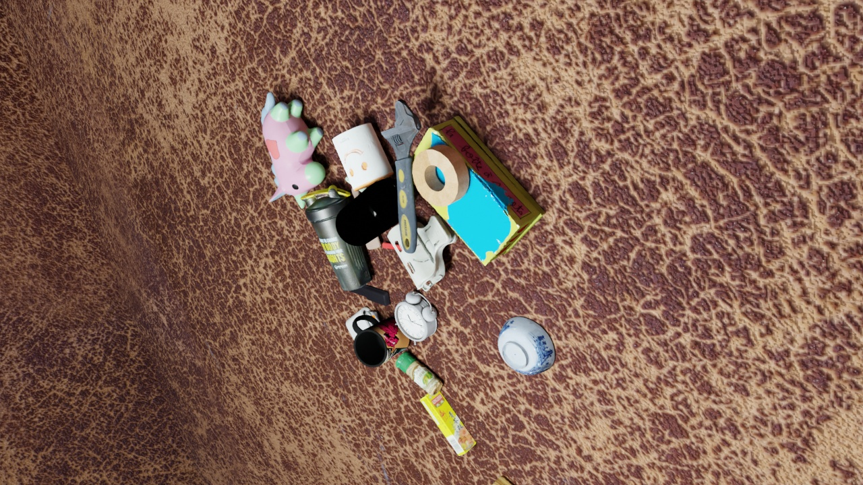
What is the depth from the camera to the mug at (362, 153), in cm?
115.9
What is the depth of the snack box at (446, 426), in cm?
134.2
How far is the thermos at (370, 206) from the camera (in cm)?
115.6
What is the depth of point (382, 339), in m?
1.285
